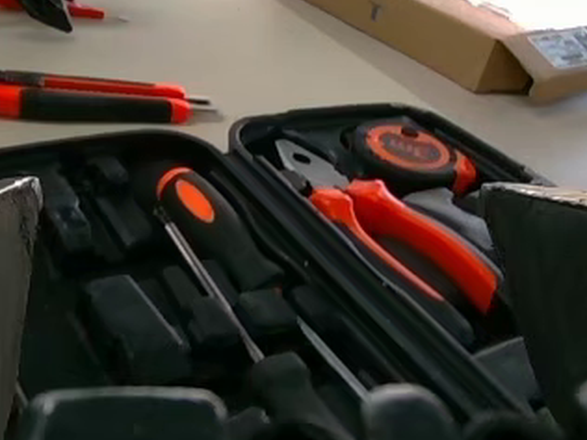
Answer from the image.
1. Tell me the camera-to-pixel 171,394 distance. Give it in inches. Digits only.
2.1
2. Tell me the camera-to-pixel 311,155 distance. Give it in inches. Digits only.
14.4
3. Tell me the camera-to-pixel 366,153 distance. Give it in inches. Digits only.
14.5
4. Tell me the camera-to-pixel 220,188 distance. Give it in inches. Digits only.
13.0
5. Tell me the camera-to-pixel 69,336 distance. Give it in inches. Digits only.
9.8
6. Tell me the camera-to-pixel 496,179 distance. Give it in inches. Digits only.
15.3
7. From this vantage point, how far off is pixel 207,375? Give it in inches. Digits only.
9.4
